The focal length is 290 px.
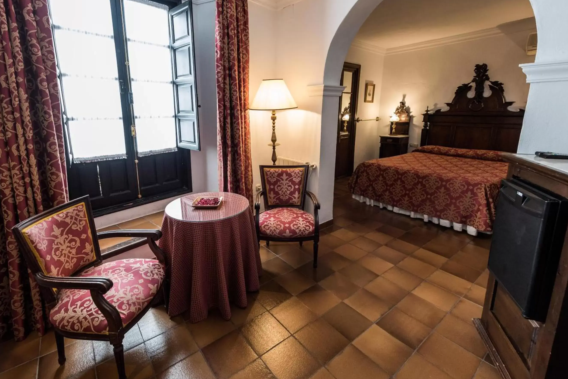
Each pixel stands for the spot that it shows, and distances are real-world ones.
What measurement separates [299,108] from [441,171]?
194cm

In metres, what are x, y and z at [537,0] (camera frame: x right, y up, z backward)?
(1.30, 0.97, -1.45)

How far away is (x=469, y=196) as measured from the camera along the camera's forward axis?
123 inches

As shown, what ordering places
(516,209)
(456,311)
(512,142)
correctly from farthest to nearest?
(512,142)
(456,311)
(516,209)

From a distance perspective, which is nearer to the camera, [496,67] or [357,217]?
[357,217]

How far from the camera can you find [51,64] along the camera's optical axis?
1.77 meters

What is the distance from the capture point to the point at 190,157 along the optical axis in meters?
3.79

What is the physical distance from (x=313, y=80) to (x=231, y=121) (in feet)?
3.12

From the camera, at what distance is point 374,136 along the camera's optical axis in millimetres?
6382

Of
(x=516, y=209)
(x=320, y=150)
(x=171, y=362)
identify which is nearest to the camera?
(x=516, y=209)

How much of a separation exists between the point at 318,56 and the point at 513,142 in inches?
146

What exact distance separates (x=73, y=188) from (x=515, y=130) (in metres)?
6.02

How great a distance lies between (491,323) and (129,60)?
388 cm

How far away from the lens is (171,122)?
3.56 meters

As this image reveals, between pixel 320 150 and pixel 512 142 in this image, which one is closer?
pixel 320 150

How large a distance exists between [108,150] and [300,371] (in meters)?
2.88

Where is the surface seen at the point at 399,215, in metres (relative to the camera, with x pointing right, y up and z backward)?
(1.55, -0.35, -3.83)

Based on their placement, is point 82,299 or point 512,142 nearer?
point 82,299

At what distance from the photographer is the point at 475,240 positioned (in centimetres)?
310

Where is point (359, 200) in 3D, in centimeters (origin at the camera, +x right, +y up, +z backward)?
(116, -16, -438)

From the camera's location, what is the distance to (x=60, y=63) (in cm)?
268

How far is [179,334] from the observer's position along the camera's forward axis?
5.89 feet

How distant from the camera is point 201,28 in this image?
10.9 ft
